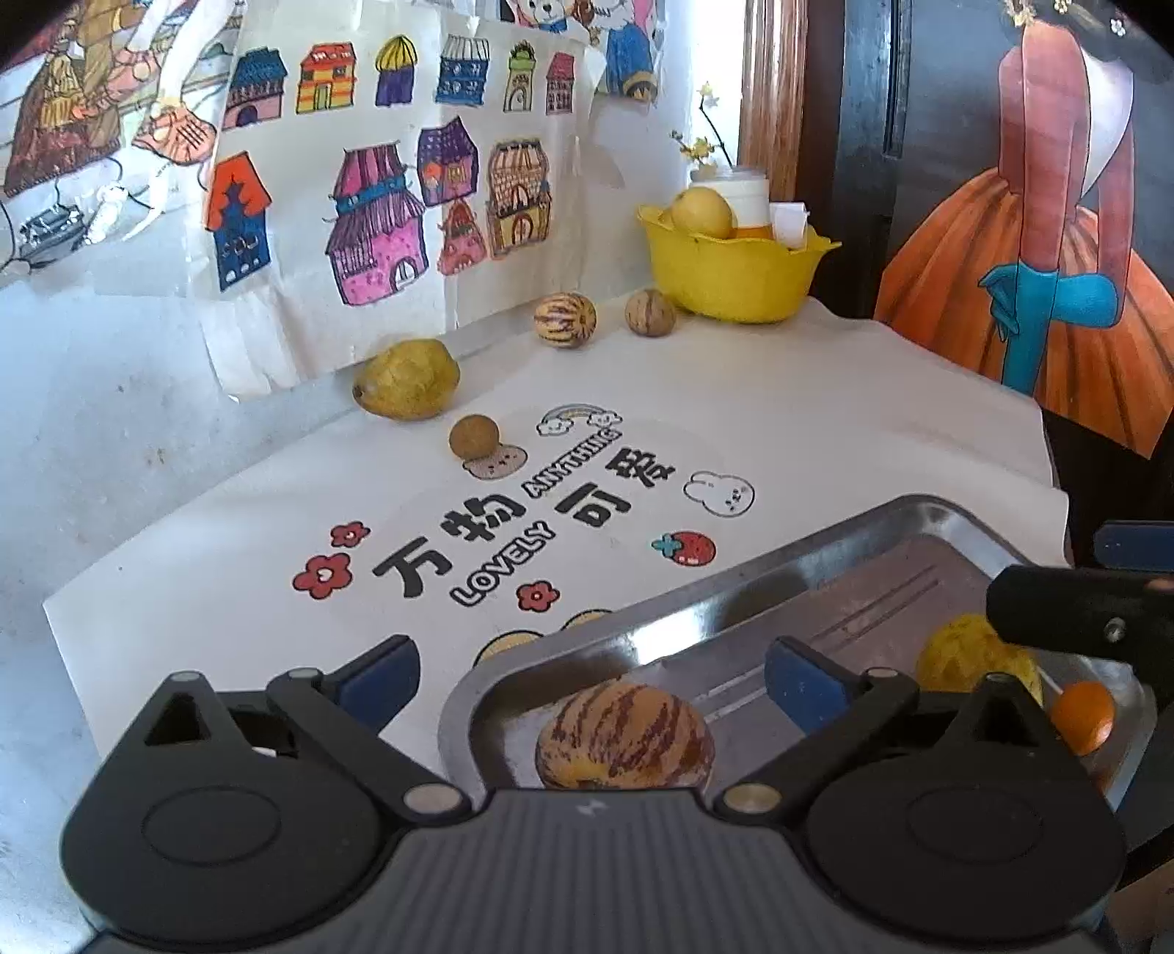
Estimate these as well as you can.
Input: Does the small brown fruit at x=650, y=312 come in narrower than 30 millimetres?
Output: No
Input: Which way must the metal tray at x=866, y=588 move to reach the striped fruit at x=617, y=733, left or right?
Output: left
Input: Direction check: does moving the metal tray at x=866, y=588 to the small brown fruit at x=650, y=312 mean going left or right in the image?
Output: left
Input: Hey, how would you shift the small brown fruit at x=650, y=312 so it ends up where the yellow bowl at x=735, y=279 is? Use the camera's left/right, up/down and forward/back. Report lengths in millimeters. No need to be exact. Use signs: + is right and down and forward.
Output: 82, -37, -3
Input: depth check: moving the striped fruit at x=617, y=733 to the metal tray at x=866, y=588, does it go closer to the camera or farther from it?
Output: farther
